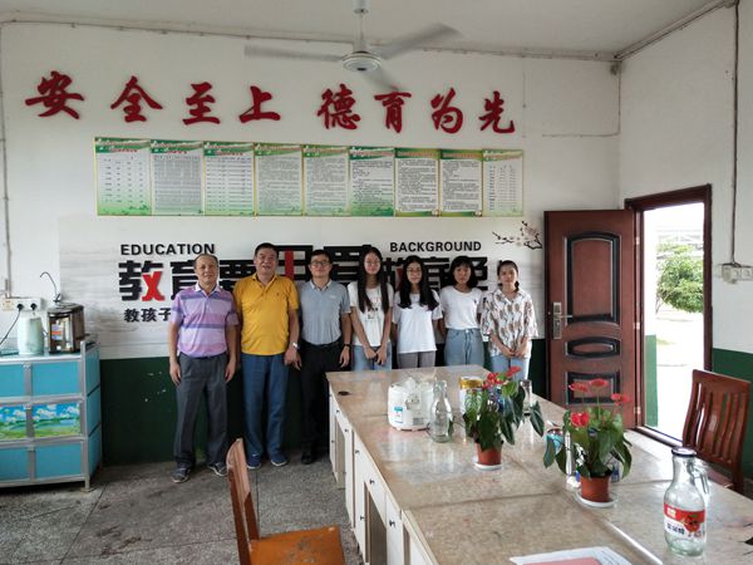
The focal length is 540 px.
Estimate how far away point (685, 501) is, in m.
1.386
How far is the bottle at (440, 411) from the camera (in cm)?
234.4
